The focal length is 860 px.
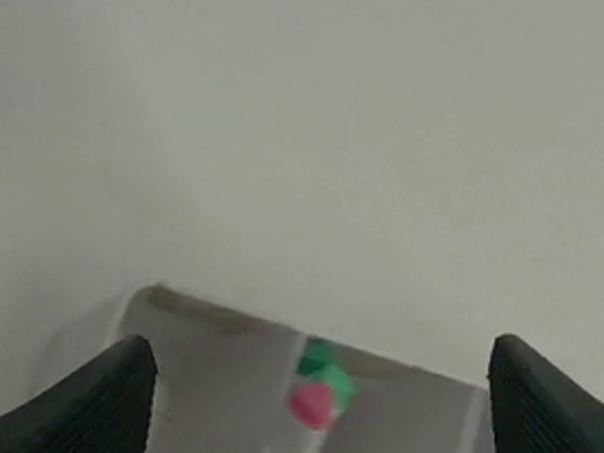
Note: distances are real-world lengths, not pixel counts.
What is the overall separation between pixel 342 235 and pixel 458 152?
0.281ft

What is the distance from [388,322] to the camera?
1.236ft

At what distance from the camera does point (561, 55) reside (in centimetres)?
47.6

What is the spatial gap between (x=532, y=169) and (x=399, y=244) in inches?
4.02

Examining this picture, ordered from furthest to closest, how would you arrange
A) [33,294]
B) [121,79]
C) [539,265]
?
1. [539,265]
2. [121,79]
3. [33,294]

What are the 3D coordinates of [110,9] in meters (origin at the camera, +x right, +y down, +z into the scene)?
(-0.075, -0.085, 0.344)

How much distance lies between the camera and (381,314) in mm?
376

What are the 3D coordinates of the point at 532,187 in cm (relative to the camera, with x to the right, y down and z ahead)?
(12.1, -2.0, 44.2)

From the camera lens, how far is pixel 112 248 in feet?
1.057

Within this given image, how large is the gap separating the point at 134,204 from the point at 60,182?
2.8 cm

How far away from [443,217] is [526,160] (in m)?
0.069

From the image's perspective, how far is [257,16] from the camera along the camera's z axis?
0.378 metres

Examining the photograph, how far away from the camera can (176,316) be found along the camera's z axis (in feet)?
0.865

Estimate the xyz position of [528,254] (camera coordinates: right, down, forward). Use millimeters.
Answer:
(116, 15, 429)

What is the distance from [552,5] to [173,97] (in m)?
0.247

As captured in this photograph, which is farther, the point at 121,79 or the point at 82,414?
the point at 121,79

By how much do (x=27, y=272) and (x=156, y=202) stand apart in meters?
0.056

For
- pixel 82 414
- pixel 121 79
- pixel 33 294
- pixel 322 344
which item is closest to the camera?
pixel 82 414

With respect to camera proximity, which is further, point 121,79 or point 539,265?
point 539,265

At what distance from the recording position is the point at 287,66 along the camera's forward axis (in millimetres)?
381

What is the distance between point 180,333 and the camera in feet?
0.896

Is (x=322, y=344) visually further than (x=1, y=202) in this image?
No

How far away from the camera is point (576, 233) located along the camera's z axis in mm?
451
